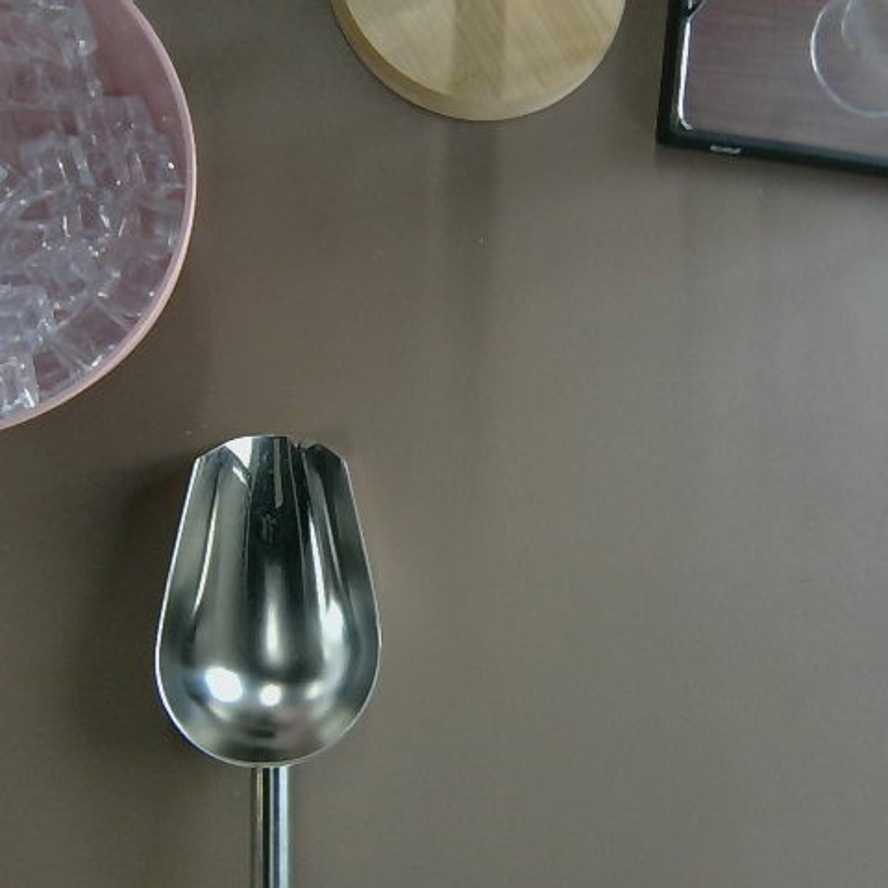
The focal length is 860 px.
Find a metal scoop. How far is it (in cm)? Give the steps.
Pixel: (271, 628)
Edges: (158, 642), (375, 681)
Apparent size = √((375 − 158)² + (681 − 642)²) = 220 px
Physical size ≈ 9.7 cm
Distance = focal length × physical size / apparent size = 860 × 9.7 / 220 = 37.9 cm
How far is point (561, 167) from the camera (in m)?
0.436
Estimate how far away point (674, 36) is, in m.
0.441
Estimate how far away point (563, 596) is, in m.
0.434
